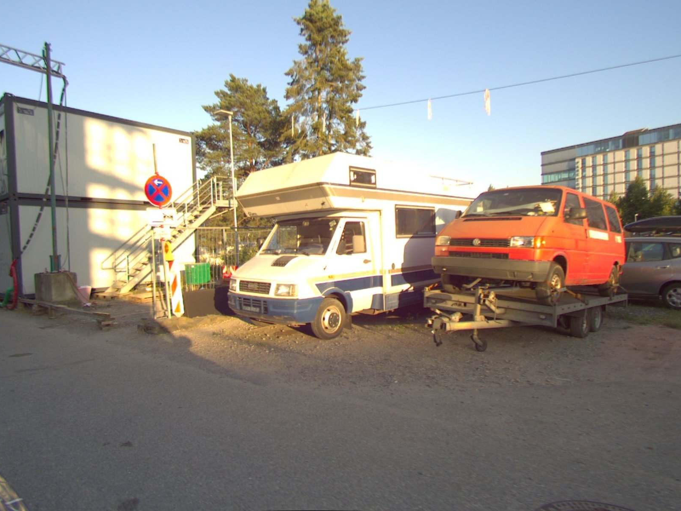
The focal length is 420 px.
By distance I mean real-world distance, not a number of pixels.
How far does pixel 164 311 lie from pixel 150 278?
610cm

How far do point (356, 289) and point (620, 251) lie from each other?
5.29m

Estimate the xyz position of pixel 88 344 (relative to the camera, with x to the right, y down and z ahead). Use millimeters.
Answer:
(-7915, 2711, 12906)

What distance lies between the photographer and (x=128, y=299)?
39.7 ft

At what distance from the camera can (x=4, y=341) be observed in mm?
7446

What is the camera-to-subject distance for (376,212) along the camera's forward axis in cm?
768

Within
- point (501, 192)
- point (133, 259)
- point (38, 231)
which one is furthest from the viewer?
point (133, 259)

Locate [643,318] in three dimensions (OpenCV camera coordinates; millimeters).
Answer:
(5786, 1170, 8493)

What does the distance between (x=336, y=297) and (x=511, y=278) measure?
277cm

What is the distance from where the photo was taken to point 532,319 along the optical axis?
616 centimetres

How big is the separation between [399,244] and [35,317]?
9.36 metres

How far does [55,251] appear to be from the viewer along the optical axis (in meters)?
12.2

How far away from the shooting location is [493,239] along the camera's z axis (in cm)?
635

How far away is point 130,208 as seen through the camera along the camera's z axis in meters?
14.0

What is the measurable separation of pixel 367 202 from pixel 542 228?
8.68 ft

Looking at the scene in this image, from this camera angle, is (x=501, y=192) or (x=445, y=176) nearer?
(x=501, y=192)

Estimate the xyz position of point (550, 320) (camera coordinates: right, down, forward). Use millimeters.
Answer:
(2838, 859, 5933)

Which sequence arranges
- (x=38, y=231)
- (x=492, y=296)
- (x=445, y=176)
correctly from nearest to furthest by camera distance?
(x=492, y=296) → (x=445, y=176) → (x=38, y=231)

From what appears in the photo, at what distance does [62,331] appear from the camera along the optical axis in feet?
27.7

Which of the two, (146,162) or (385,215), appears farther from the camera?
(146,162)

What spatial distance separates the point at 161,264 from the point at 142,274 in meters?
1.51

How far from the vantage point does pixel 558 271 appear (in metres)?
6.30

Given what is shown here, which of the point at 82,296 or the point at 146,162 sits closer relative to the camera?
the point at 82,296
